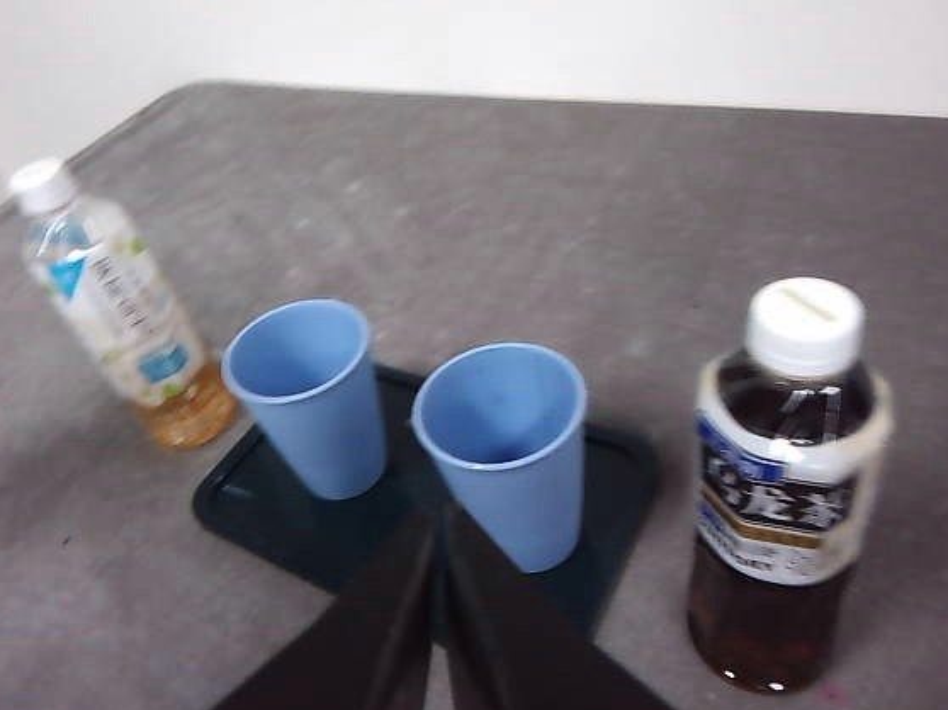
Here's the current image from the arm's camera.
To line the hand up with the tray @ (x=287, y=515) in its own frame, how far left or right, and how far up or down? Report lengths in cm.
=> In the gripper's frame, pointing the fingers straight at the tray @ (x=287, y=515) calls for a shift of 9 cm to the left and 19 cm down.
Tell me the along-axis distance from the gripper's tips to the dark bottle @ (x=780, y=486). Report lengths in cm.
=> Still 12 cm.
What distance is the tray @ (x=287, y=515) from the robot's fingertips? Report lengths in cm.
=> 37 cm in a straight line.
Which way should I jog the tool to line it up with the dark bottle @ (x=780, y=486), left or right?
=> Right for the dark bottle @ (x=780, y=486).
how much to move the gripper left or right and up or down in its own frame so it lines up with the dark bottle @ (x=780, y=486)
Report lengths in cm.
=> Move the gripper 11 cm to the right and 6 cm down.
